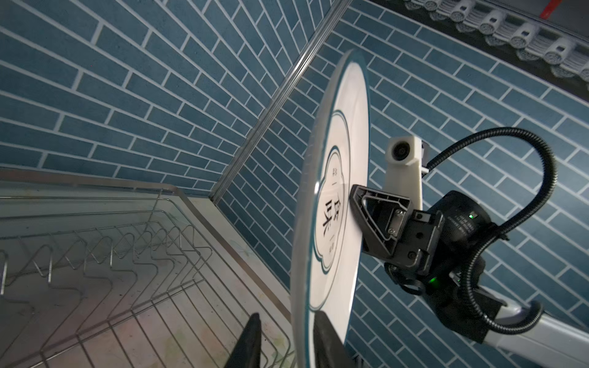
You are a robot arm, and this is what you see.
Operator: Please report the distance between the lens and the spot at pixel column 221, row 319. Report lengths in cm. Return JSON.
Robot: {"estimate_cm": 40.2}
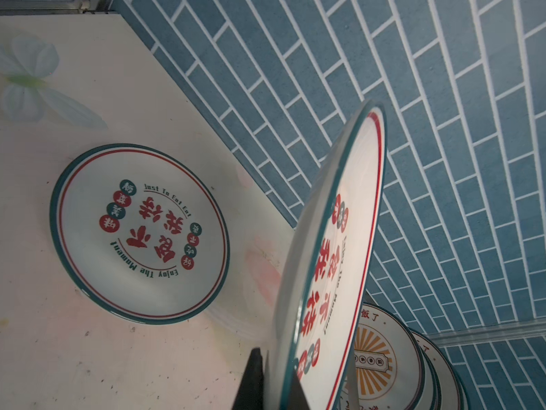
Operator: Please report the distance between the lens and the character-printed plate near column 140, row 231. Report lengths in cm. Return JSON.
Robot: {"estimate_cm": 25.6}
